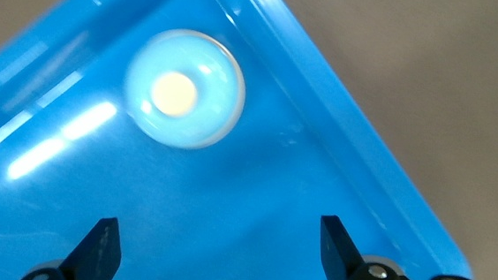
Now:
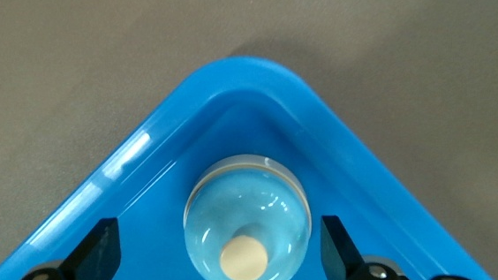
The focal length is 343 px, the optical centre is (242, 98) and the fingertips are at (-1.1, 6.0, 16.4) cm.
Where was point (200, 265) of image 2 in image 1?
[135, 104]
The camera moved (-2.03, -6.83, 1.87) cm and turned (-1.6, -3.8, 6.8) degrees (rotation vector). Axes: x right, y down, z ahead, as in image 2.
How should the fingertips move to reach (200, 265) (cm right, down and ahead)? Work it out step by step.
Match in image 1: (135, 104)
Lens distortion: small
Without the rotation = (135, 104) rotated by (1.6, 3.8, -6.8) degrees = (160, 105)
Shift in y = 105 - 265 = -160 px
Pixels from centre = 105 - 98 = 7 px
Depth = (focal length * move down - pixels from centre * move ahead) / shift = (343 * (-6.83) - 7 * 1.87) / (-160) = (-2342.69 - 13.09) / (-160) = -2355.78 / (-160) = 14.7 cm
Right of the camera = (x - centre x) * depth / focal length = (200 - 242) * 14.7 / 343 = -1.8 cm
Down from the camera = (y - centre y) * depth / focal length = (265 - 98) * 14.7 / 343 = 7.2 cm
Offset = (right, down, depth) - fingertips = (-1.8, 7.2, 14.7) - (-1.1, 6.0, 16.4) = (-0.7, 1.2, -1.7) cm
Would closing now pinch that exact spot? maybe
